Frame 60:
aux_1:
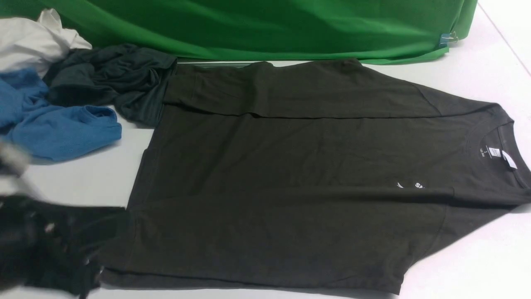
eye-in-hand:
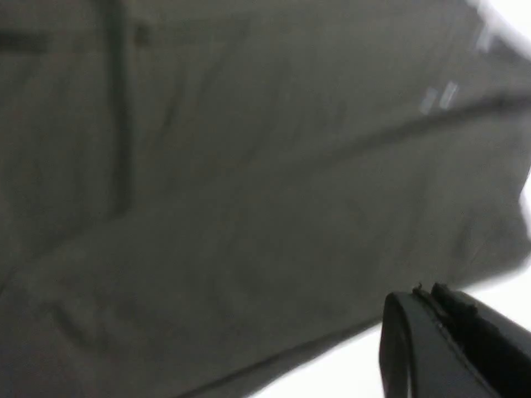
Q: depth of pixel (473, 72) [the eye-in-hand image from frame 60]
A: 0.58 metres
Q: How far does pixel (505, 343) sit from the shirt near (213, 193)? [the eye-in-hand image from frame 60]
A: 0.30 metres
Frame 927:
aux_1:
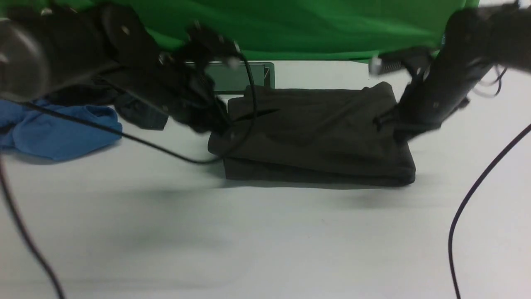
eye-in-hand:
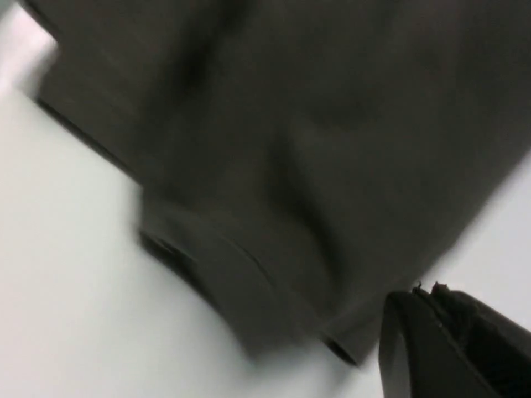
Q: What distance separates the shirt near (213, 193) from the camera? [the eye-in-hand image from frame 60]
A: 0.38 metres
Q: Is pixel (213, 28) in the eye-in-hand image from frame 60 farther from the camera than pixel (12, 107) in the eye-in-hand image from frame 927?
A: yes
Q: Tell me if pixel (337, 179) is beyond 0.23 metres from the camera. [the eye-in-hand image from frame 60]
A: yes
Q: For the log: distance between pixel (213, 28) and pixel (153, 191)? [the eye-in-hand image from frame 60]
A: 0.21 metres
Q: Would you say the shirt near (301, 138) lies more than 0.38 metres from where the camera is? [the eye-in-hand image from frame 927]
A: no
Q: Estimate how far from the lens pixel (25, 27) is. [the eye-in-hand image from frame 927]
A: 0.25 metres
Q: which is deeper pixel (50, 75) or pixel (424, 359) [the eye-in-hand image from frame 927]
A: pixel (50, 75)
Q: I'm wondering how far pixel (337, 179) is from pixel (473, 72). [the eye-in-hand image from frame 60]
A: 0.26 metres
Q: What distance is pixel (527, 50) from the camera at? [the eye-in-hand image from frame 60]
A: 0.64 metres
